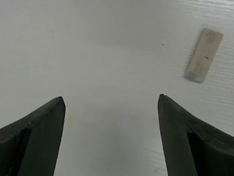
**What is the maximum extent of the small pale grey stick at column 204, row 55, in cm? Format: JSON**
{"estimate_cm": 5.8}

**What's the actual width across the small pale grey stick at column 204, row 55, in cm? Format: JSON**
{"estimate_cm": 2.2}

**What's the range from the camera to the small pale grey stick at column 204, row 55, in cm? Format: JSON**
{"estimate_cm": 26.0}

